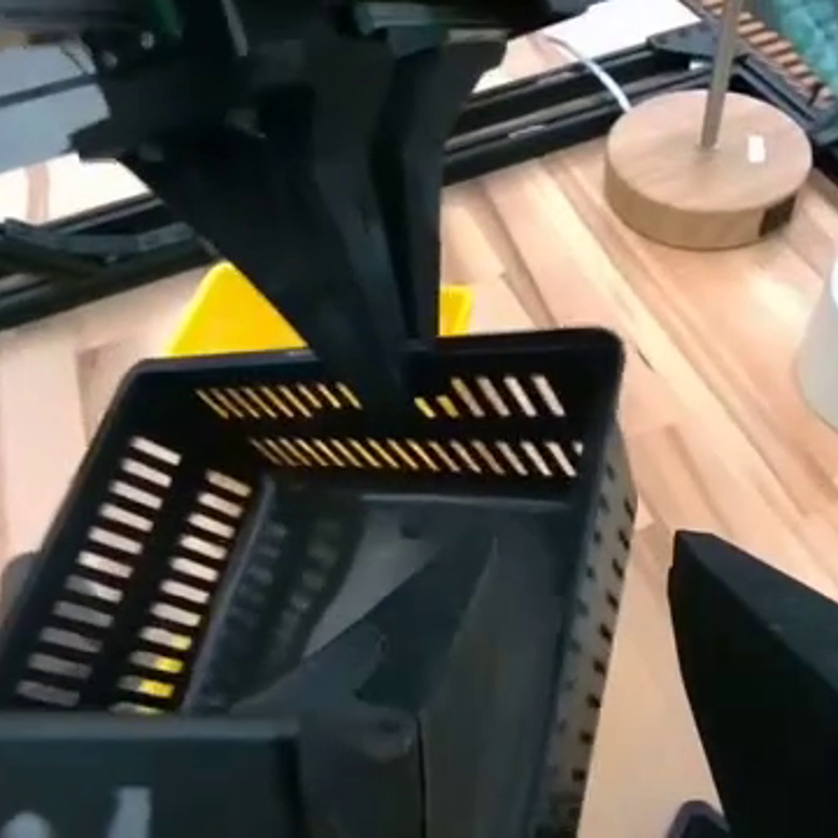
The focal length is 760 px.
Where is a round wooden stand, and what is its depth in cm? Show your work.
Location: (715, 173)
Opposite edges: (604, 169), (811, 169)
Apparent size = 811 − 604 = 207 px
True size ≈ 14.1 cm
Depth = focal length × true size / apparent size = 760 × 14.1 / 207 = 51.8 cm
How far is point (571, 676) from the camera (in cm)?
13.6
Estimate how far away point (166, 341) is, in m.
0.51
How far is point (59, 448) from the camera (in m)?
0.46
